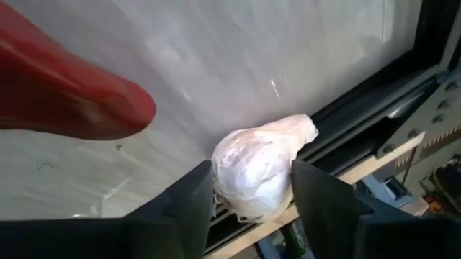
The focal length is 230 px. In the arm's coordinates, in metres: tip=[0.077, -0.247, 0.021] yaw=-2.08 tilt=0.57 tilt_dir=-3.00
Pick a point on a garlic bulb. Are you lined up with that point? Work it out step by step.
Garlic bulb: at (260, 167)
Spot straight below the gripper: (257, 169)
Gap right in the image ~ 0.000 m
Gap up in the image ~ 0.009 m
Image right, in the arm's axes = (cos(yaw), sin(yaw)) = (cos(-2.08), sin(-2.08)) = (-0.487, -0.873)
Image up, in the arm's axes = (-sin(yaw), cos(yaw)) = (0.873, -0.487)
Move = gap right * image right + gap up * image up = 0.000 * (-0.487, -0.873) + 0.009 * (0.873, -0.487) = (0.008, -0.004) m
Goal = tip + move = (0.077, -0.247) + (0.008, -0.004) = (0.085, -0.251) m
Length of the move = sqrt(0.008**2 + (-0.004)**2) = 0.009 m
Lined up (within 0.02 m)? 0.009 < 0.02, so yes
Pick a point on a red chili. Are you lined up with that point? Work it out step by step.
Red chili: at (65, 91)
Spot straight below the gripper: (257, 169)
Gap right in the image ~ -0.054 m
Gap up in the image ~ 0.058 m
Image right, in the arm's axes = (cos(yaw), sin(yaw)) = (cos(-2.08), sin(-2.08)) = (-0.487, -0.873)
Image up, in the arm's axes = (-sin(yaw), cos(yaw)) = (0.873, -0.487)
Move = gap right * image right + gap up * image up = -0.054 * (-0.487, -0.873) + 0.058 * (0.873, -0.487) = (0.077, 0.019) m
Goal = tip + move = (0.077, -0.247) + (0.077, 0.019) = (0.154, -0.228) m
Length of the move = sqrt(0.077**2 + 0.019**2) = 0.079 m
Lined up (within 0.02 m)? 0.079 >= 0.02, so no
